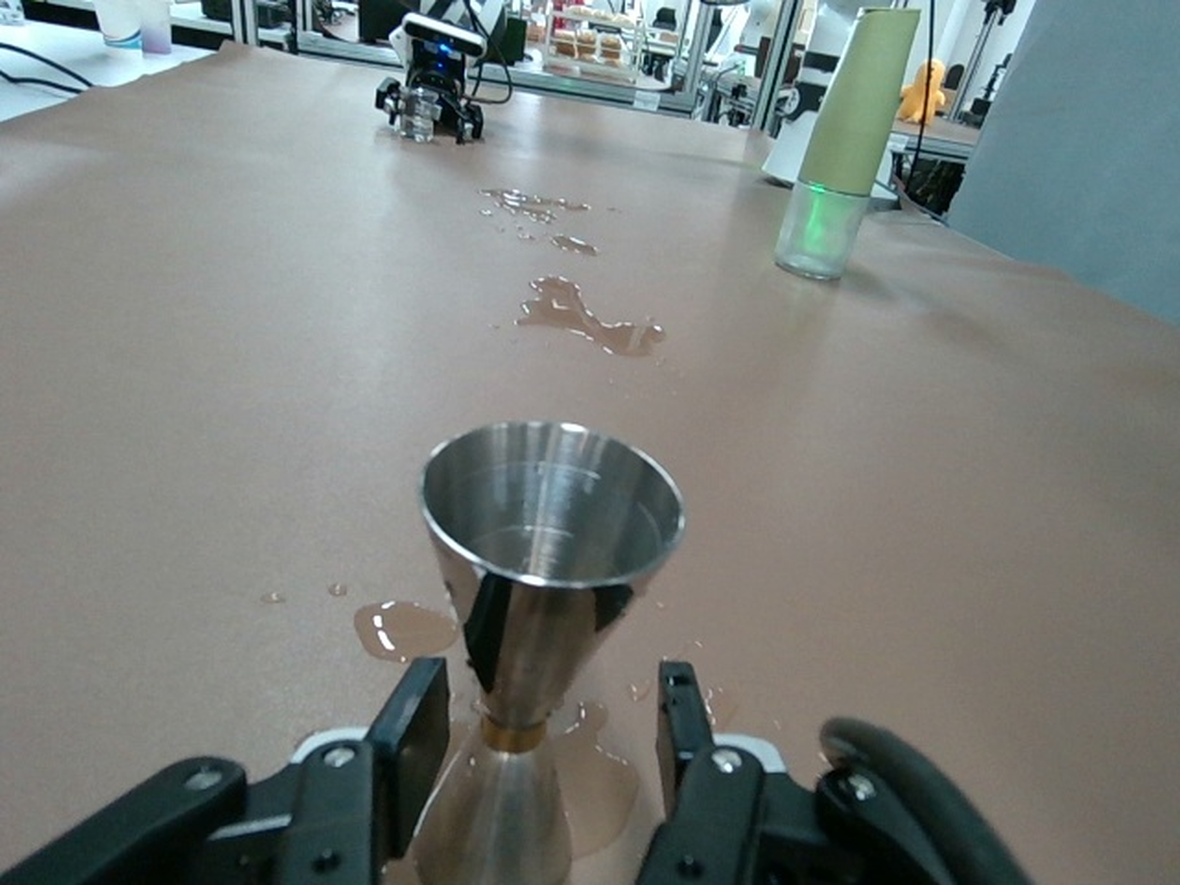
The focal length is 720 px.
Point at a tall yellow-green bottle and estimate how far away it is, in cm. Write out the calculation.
Position in the image: (841, 141)
Endpoints: (813, 129), (883, 151)
Apparent span = √((883 − 813)² + (151 − 129)²) = 73 px
Actual span ≈ 6.7 cm
Depth = focal length × actual span / apparent span = 720 × 6.7 / 73 = 66.1 cm
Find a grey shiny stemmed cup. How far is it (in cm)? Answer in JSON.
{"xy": [544, 554], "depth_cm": 14.6}
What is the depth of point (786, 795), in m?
0.11
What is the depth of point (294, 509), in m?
0.29
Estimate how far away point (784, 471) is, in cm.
38.5
